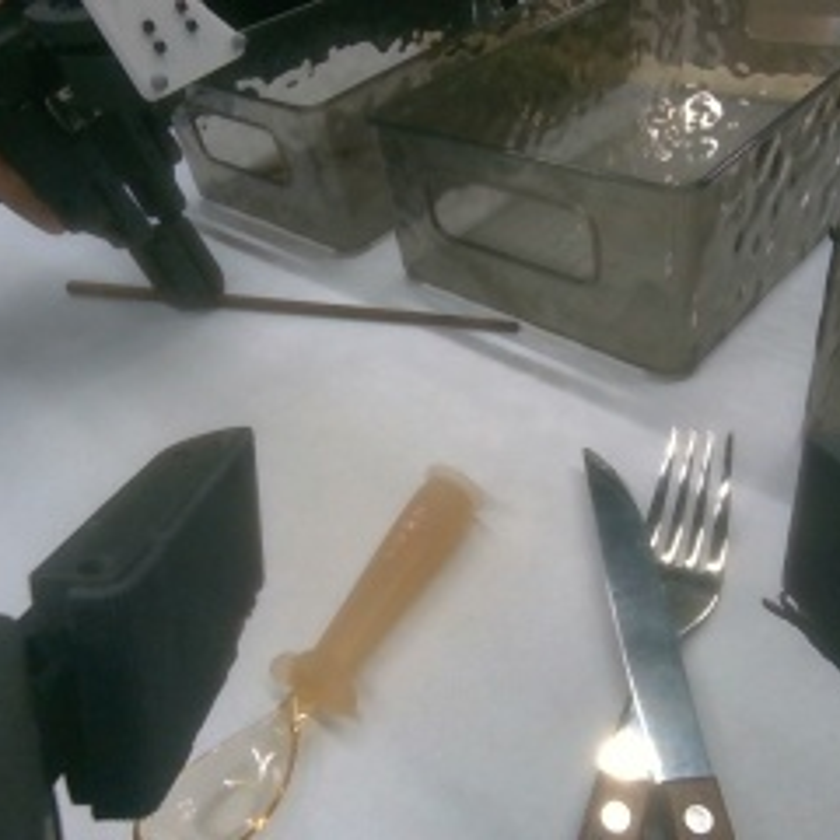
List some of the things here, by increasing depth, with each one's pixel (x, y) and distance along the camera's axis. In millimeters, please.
silver knife: [680, 792]; 165 mm
silver fork: [691, 495]; 239 mm
transparent gray plastic bin: [281, 134]; 359 mm

